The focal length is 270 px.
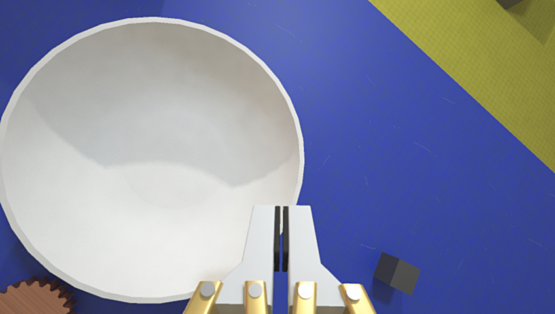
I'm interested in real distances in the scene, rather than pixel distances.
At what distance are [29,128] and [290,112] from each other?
0.474 feet

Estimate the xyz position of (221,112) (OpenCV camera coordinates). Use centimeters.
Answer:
(-4.1, -3.2, 19.8)

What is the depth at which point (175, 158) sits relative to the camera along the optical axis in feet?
0.62

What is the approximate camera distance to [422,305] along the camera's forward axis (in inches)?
9.19

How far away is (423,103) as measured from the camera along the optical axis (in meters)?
0.25

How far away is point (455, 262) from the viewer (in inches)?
9.68

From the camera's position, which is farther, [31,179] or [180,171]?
[180,171]

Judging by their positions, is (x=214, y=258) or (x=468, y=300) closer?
(x=214, y=258)

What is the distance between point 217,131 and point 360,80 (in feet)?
0.43

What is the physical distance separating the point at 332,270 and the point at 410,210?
8.8 cm

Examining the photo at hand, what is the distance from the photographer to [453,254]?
0.807ft

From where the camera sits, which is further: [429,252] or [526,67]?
[526,67]

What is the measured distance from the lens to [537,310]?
0.872 ft

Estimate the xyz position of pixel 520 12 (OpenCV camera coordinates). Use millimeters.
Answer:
(1153, -688, 1294)

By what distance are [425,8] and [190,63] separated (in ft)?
4.29

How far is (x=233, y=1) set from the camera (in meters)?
0.21

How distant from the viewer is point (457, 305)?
242mm
